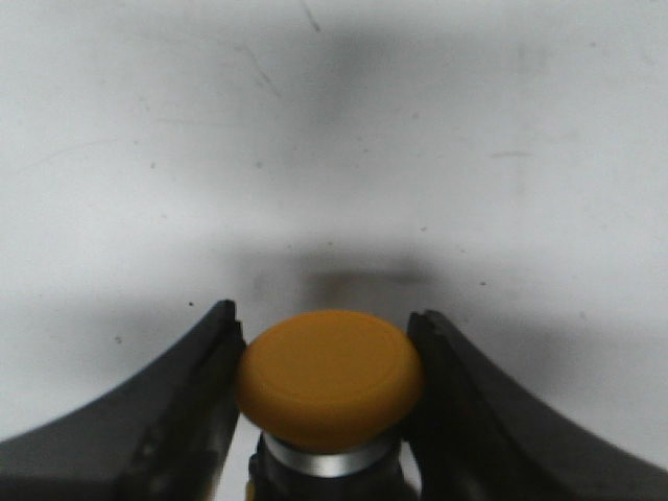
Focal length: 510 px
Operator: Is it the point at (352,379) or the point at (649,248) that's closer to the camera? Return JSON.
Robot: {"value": "point at (352,379)"}
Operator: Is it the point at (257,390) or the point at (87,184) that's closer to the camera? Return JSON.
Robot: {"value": "point at (257,390)"}
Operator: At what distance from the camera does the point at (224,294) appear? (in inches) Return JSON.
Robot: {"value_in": 5.5}
